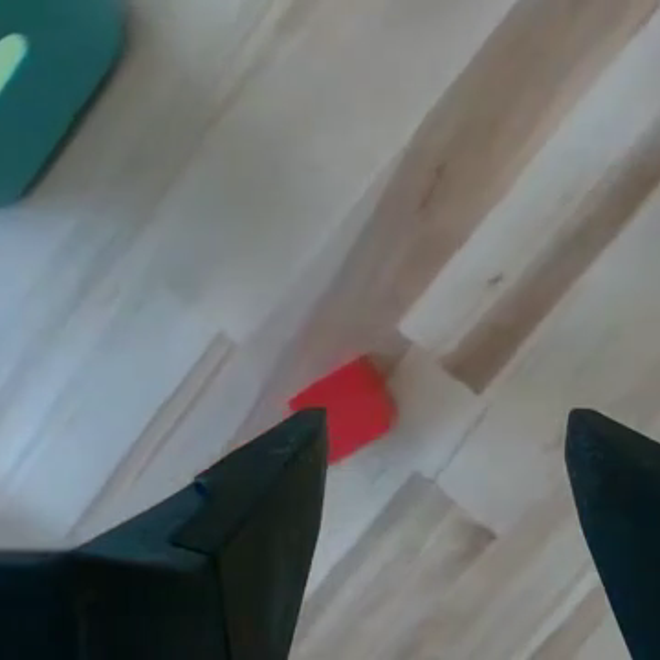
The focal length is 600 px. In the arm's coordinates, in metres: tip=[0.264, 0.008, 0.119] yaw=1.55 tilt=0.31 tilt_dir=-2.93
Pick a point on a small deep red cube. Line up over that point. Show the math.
Small deep red cube: pixel (349, 391)
Going straight down, the gripper lands at: (454, 370)
Offset right in the picture ≈ -0.037 m
Offset up in the picture ≈ -0.006 m
Picture right, in the arm's axes = (cos(yaw), sin(yaw)) = (cos(1.55), sin(1.55)) = (0.021, 1.000)
Picture up, in the arm's axes = (-sin(yaw), cos(yaw)) = (-1.000, 0.021)
Move = offset right × picture right + offset up × picture up = -0.037 × (0.021, 1.000) + (-0.006) × (-1.000, 0.021) = (0.005, -0.037) m
Target = tip + move = (0.264, 0.008) + (0.005, -0.037) = (0.269, -0.029) m
Distance to move = √(0.005² + (-0.037)²) = 0.037 m
Already lined up (within 0.02 m)? 0.037 ≥ 0.02, so no
